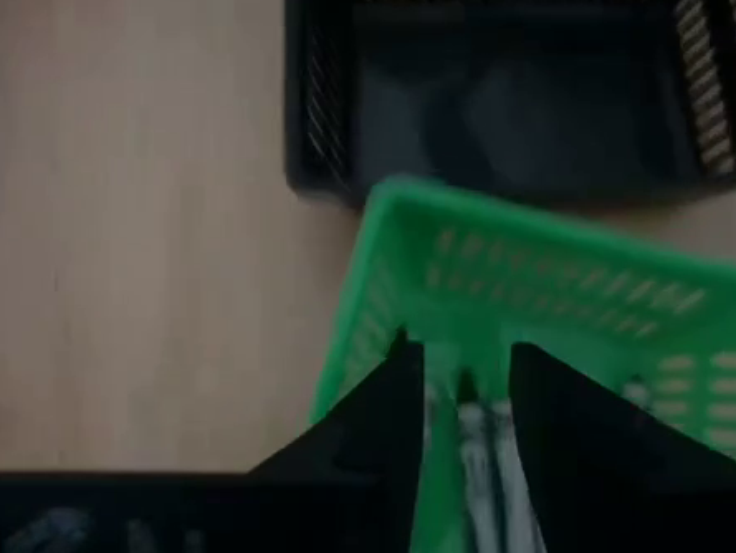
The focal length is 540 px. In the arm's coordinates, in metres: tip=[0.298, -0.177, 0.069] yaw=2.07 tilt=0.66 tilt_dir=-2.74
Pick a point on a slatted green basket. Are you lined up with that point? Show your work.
Slatted green basket: at (716, 346)
Spot straight below the gripper: (438, 397)
Gap right in the picture ≈ 0.077 m
Gap up in the picture ≈ 0.012 m
Picture right, in the arm's axes = (cos(yaw), sin(yaw)) = (cos(2.07), sin(2.07)) = (-0.479, 0.878)
Picture up, in the arm's axes = (-sin(yaw), cos(yaw)) = (-0.878, -0.479)
Move = gap right · picture right + gap up · picture up = 0.077 · (-0.479, 0.878) + 0.012 · (-0.878, -0.479) = (-0.047, 0.062) m
Target = tip + move = (0.298, -0.177) + (-0.047, 0.062) = (0.251, -0.115) m
Distance to move = √((-0.047)² + 0.062²) = 0.078 m
Lined up (within 0.02 m)? 0.078 ≥ 0.02, so no
